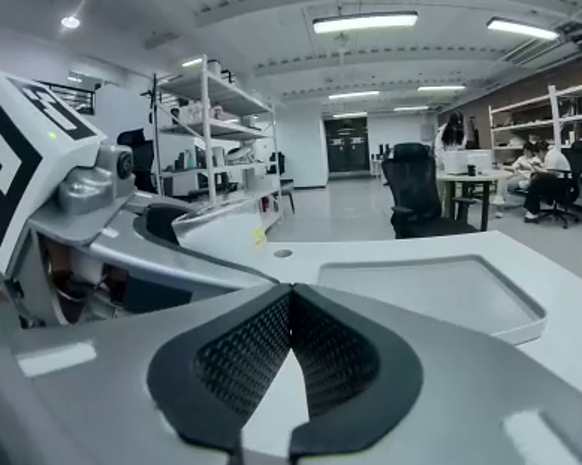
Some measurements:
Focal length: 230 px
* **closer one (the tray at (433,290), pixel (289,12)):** The tray at (433,290).
